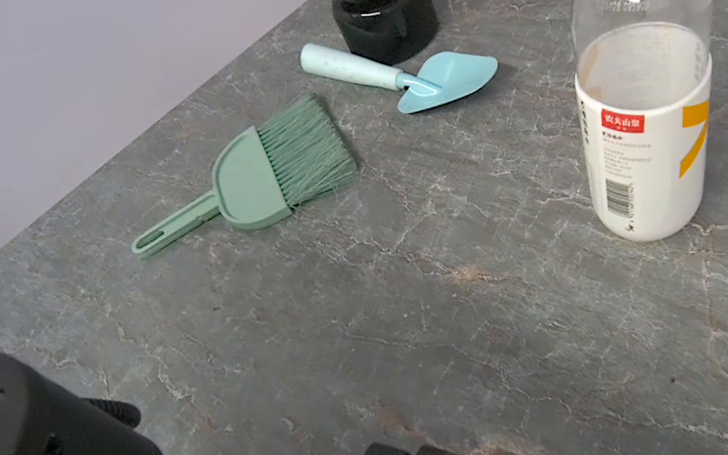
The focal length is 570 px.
Query: Roughly how far is the spot at pixel 459,190 from the spot at pixel 42,72 in the actual scene in centimeters?
Result: Roughly 42.6 centimetres
Query: Verify: the spot at pixel 273,416 has smaller depth from the camera than the spot at pixel 42,72.
Result: Yes
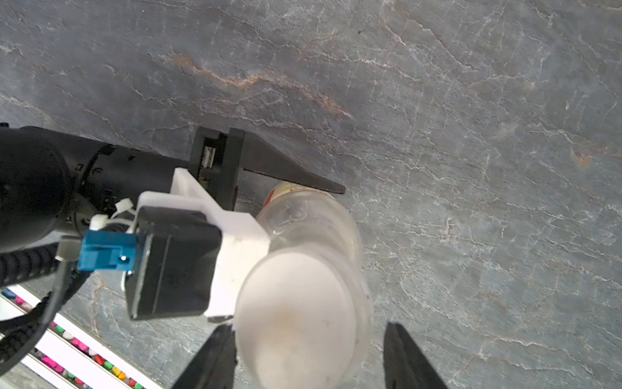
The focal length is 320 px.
Query: Roughly how far is the spot at pixel 33,197 from the spot at pixel 310,104 in the actual scene in centimeters?
Result: Roughly 20.6 centimetres
Query: Verify: the spot at pixel 33,197 has smaller depth from the camera than the spot at pixel 510,292.
Result: Yes
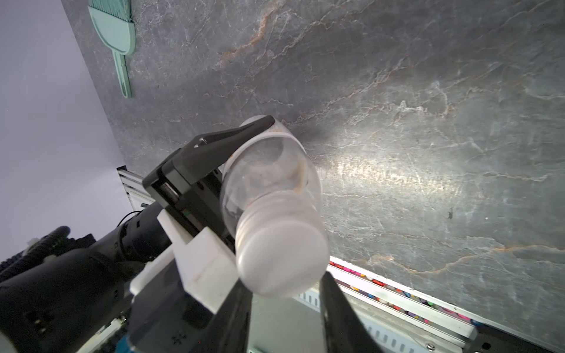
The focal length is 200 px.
Query: Roughly how far is the spot at pixel 469,251 from the spot at pixel 327,176 in the actual scene in centimeters?
Result: Roughly 15.0 centimetres
Query: Verify: the spot at pixel 57,109 has smaller depth from the camera than the spot at pixel 496,282.
Result: No
